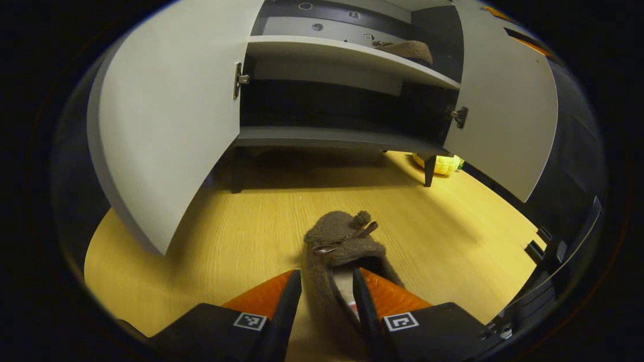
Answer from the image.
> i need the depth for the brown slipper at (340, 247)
15.9 cm
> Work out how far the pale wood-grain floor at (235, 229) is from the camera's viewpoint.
24.7 cm
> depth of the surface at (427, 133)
42.9 cm
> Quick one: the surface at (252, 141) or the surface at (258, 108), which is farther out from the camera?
the surface at (258, 108)
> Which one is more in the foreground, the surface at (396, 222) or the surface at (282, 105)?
the surface at (396, 222)
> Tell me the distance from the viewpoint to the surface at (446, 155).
35.9 cm
